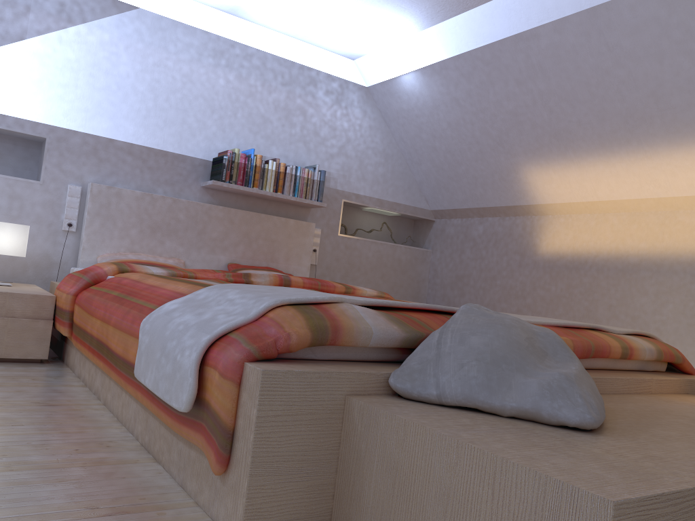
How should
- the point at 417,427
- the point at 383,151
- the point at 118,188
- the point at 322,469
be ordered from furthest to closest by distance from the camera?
the point at 383,151 → the point at 118,188 → the point at 322,469 → the point at 417,427

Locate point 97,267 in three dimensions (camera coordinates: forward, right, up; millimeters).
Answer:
(2900, -1205, -34)

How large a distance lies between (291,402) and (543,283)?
3530mm

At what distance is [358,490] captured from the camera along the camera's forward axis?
1254 millimetres

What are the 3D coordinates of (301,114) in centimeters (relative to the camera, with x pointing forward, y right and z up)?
(469, -36, 114)

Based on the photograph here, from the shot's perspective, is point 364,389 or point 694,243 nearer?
point 364,389

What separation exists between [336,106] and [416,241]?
152 centimetres

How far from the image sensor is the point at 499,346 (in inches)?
55.6

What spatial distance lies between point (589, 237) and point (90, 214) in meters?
3.30

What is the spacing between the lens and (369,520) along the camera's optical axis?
1.21m

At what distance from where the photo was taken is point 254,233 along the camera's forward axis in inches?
173

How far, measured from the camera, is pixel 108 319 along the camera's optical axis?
2168 millimetres

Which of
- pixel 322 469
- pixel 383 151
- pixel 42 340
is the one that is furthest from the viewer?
pixel 383 151

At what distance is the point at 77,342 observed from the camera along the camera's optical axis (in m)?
2.60

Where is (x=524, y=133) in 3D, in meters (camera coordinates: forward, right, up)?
(4.14, 1.22, 0.88)

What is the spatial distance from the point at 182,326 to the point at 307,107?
3.47 metres

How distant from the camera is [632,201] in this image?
152 inches

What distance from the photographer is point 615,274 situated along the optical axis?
396 centimetres

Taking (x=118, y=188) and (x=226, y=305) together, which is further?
(x=118, y=188)

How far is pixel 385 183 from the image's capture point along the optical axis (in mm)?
5163

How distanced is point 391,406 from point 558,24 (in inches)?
118

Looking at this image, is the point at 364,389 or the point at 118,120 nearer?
the point at 364,389

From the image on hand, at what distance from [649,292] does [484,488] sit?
3.25 metres
